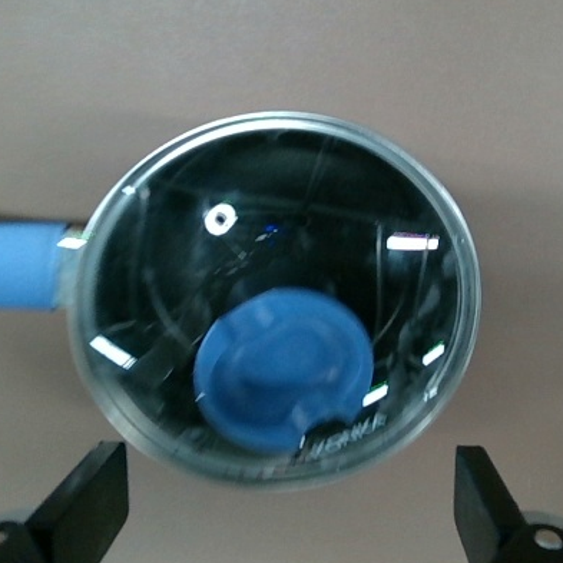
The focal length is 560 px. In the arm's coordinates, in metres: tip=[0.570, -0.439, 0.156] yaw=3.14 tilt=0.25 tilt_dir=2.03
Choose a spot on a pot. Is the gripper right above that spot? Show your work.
Pot: at (281, 295)
Spot straight below the gripper: (286, 370)
Offset right in the picture ≈ 0.000 m
Offset up in the picture ≈ 0.027 m
Picture right, in the arm's axes = (cos(yaw), sin(yaw)) = (cos(3.14), sin(3.14)) = (-1.000, 0.002)
Picture up, in the arm's axes = (-sin(yaw), cos(yaw)) = (-0.002, -1.000)
Move = offset right × picture right + offset up × picture up = 0.000 × (-1.000, 0.002) + 0.027 × (-0.002, -1.000) = (0.000, -0.027) m
Target = tip + move = (0.570, -0.439) + (0.000, -0.027) = (0.570, -0.466) m
Distance to move = √(0.000² + (-0.027)²) = 0.027 m
Lined up (within 0.02 m)? 0.027 ≥ 0.02, so no
